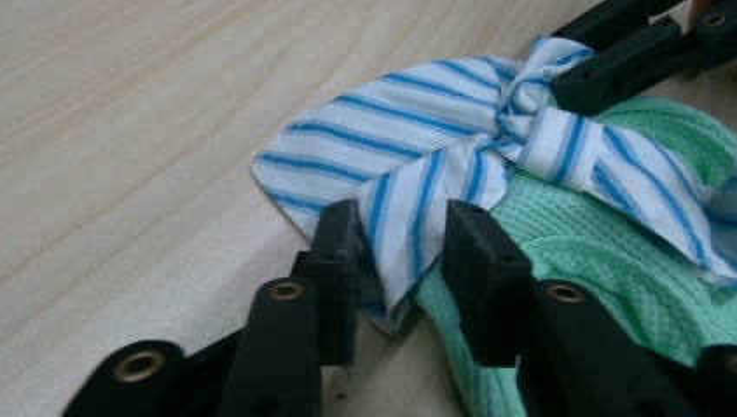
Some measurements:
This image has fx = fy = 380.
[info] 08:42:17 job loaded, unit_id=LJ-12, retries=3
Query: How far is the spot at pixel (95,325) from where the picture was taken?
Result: 0.104 m
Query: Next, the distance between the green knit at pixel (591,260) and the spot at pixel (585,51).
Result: 0.089 m
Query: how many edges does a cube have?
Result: 12 edges
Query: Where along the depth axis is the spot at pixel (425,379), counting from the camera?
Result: 0.109 m
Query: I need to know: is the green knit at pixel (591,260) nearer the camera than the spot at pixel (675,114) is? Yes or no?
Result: Yes
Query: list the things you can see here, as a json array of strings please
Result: ["blue and white striped cloth", "mint green textured cloth", "black gripper fingers", "second black gripper", "wood-grain surface"]
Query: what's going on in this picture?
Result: black gripper fingers are around a knotted blue and white striped cloth, which lies with a mint green textured cloth on a pale wood-grain surface, and another black gripper reaches in at the top right.
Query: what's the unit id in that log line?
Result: LJ-12
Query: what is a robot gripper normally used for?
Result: it's used for grabbing, holding and moving things.
